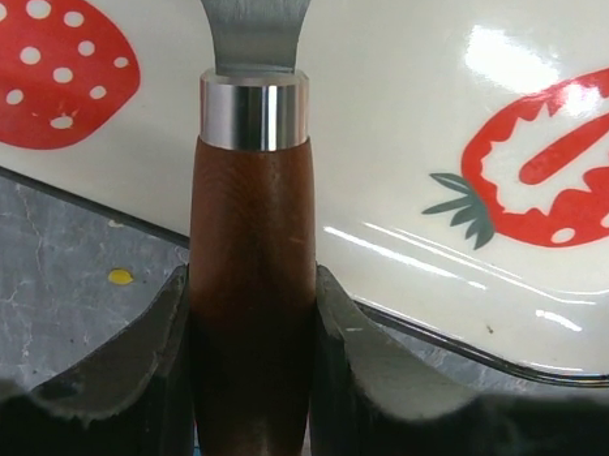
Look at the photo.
Camera distance of the point at (230, 205)?
10.2 cm.
how far is it the point at (42, 353) to the point at (230, 205)
17.2 cm.
Tell me the distance between the point at (330, 239) and the point at (420, 150).
3.6 cm.
The point at (42, 353) — depth?
23.3 cm.
What's the distance from my viewpoint to the point at (236, 454)?
11.2 cm.
How far off is the point at (330, 239) from whoever took this picture?
16.0 cm.
The point at (492, 408) is how far from the camera?
3.6 cm.
